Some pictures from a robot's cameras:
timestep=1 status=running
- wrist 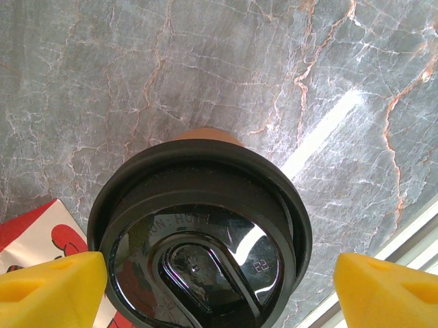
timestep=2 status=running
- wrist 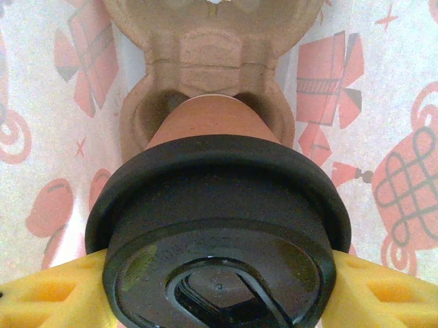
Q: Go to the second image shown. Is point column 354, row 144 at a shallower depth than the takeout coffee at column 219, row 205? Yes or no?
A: no
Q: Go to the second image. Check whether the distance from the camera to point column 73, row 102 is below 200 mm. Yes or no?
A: yes
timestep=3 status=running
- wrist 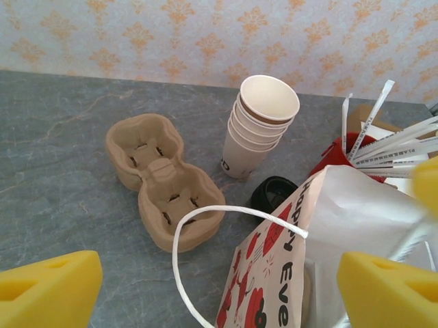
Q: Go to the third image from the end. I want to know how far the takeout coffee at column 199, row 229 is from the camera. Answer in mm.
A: The depth is 91 mm.
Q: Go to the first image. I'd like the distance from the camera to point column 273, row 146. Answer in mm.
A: Estimated at 189 mm.
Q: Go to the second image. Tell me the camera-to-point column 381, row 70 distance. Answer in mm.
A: Estimated at 102 mm.
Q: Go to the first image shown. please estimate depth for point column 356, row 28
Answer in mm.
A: I'd say 163 mm.
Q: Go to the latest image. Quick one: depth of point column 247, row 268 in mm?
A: The depth is 307 mm.
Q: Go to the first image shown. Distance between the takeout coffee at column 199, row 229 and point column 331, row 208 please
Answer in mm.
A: Close to 150 mm.
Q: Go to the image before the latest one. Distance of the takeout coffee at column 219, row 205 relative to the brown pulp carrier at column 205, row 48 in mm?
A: Roughly 113 mm in a straight line.
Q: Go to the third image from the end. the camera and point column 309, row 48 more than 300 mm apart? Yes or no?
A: no
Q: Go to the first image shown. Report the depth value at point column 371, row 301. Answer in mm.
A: That's 72 mm.
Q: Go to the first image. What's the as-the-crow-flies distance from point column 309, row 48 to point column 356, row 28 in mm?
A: It comes to 30 mm.
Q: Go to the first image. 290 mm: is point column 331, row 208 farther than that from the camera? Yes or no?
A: no
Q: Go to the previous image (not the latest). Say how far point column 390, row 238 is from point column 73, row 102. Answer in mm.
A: Straight line: 140 mm.
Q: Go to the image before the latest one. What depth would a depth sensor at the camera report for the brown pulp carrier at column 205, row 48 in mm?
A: 151 mm from the camera.
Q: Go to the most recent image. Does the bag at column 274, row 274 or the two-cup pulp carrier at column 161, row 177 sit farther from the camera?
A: That's the two-cup pulp carrier.
